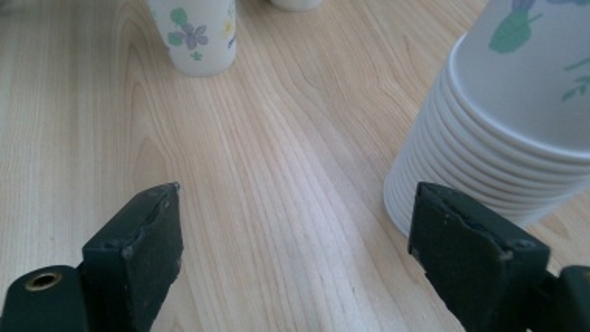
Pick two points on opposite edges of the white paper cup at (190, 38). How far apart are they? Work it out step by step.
Actual size: about 5.3 cm
Opposite edges: (163, 38), (236, 38)
Size in the image = 236 - 163 = 73 px
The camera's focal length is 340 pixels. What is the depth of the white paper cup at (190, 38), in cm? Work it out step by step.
Depth = focal length * actual size / size in the image = 340 * 5.3 / 73 = 24.7 cm
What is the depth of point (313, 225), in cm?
20.0
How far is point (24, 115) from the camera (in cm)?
25.2
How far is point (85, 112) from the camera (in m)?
0.252
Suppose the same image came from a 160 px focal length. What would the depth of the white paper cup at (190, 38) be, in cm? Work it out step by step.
Depth = focal length * actual size / size in the image = 160 * 5.3 / 73 = 11.6 cm
